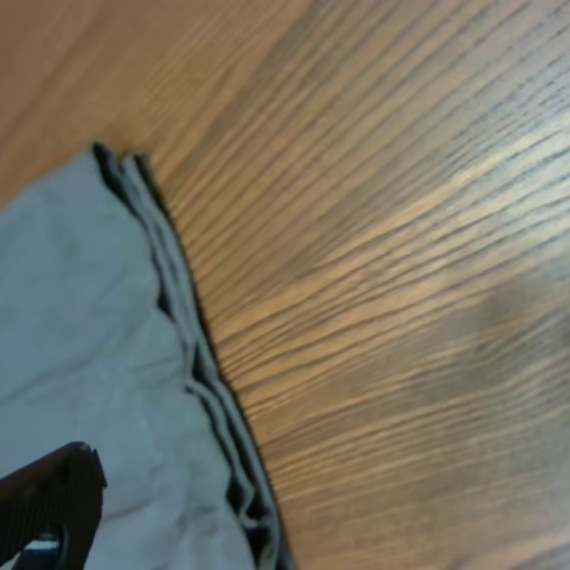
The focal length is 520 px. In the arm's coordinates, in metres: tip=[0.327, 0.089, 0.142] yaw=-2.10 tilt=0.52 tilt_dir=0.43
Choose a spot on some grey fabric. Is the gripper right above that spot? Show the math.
Grey fabric: at (76, 361)
Where the gripper would land: (487, 318)
Error right in the image ≈ -0.282 m
Error up in the image ≈ -0.058 m
Image right, in the arm's axes = (cos(yaw), sin(yaw)) = (cos(-2.10), sin(-2.10)) = (-0.505, -0.863)
Image up, in the arm's axes = (-sin(yaw), cos(yaw)) = (0.863, -0.505)
Move = error right · image right + error up · image up = -0.282 · (-0.505, -0.863) + (-0.058) · (0.863, -0.505) = (0.092, 0.273) m
Goal = tip + move = (0.327, 0.089) + (0.092, 0.273) = (0.419, 0.362) m
Distance to move = √(0.092² + 0.273²) = 0.288 m
Lined up (within 0.02 m)? 0.288 ≥ 0.02, so no
